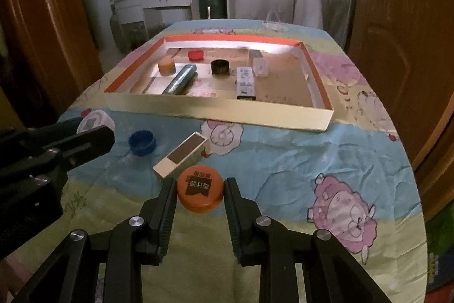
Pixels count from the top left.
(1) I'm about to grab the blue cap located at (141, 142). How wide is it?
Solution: 3.0cm
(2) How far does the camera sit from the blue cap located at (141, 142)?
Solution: 21.7cm
